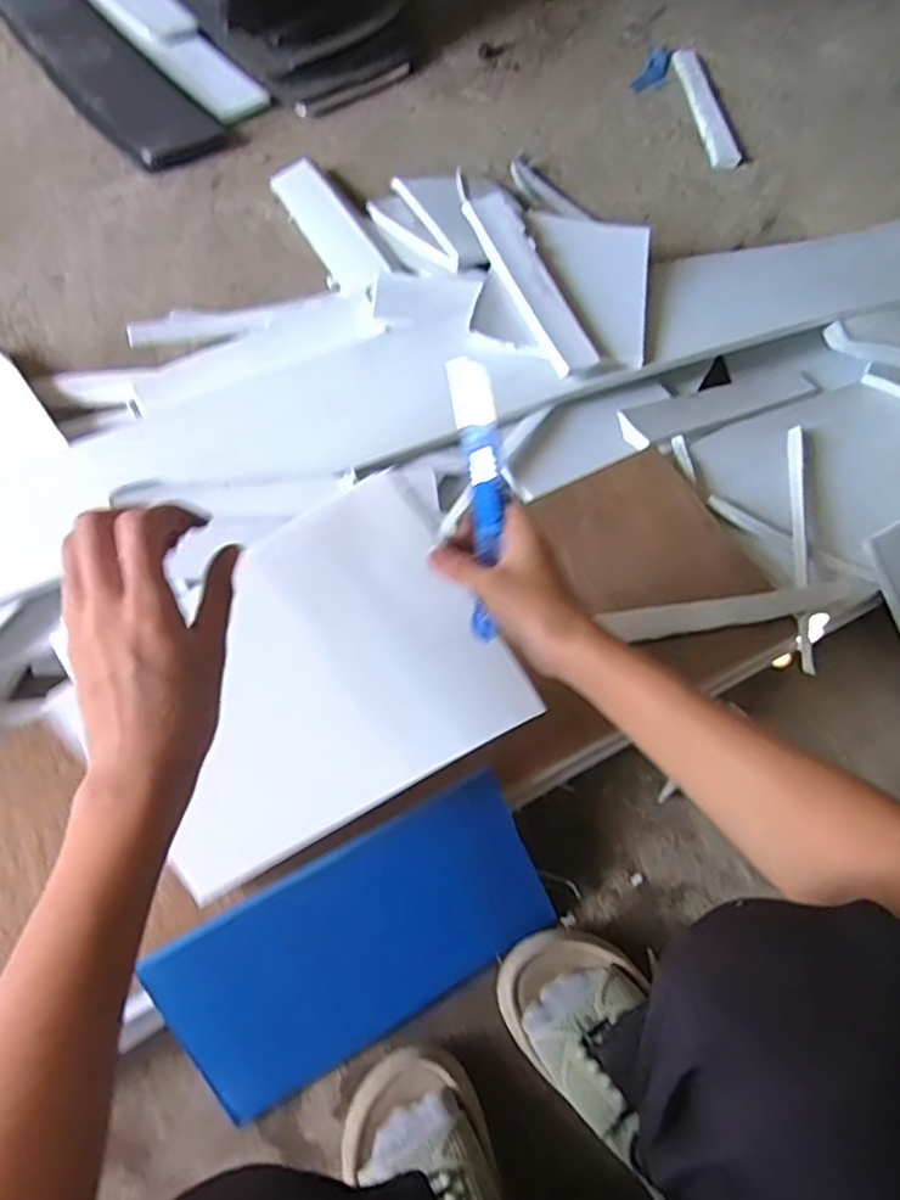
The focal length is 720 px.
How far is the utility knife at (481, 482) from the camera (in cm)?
45.1
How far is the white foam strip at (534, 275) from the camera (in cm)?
81.1
